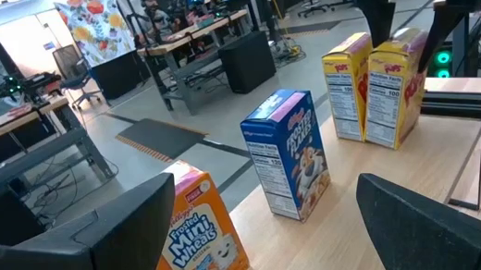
Relative to my fingertips, how far to the side is the yellow box located at <395, 80>? Use m.
Answer: 0.15 m right
What horizontal-and-vertical displacement aligns the gripper with the orange box located at <204, 261>? Use m.
Answer: 0.04 m left and 0.13 m down
Distance, please: fingertips to the blue cereal box located at <280, 127>. Use m.
Answer: 0.16 m
How far must I push the gripper forward so the fingertips line up with the orange box located at <204, 261>? Use m.
Answer: 0.10 m
